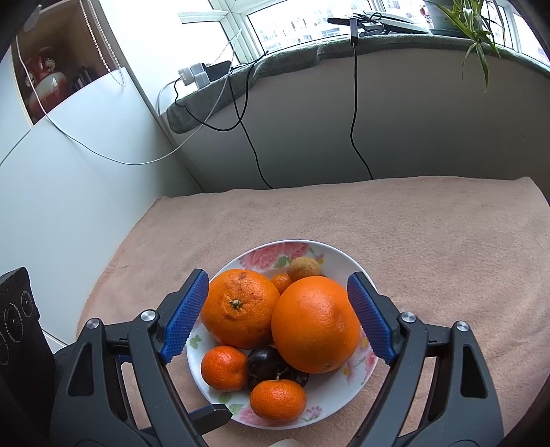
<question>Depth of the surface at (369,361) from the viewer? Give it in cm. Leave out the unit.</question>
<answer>11.0</answer>
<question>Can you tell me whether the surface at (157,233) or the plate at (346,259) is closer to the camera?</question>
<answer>plate at (346,259)</answer>
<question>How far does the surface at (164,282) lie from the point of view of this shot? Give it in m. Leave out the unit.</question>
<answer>0.286</answer>
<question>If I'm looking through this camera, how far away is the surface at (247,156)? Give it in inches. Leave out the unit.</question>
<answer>19.1</answer>
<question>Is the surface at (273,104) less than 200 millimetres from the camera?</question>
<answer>No.</answer>
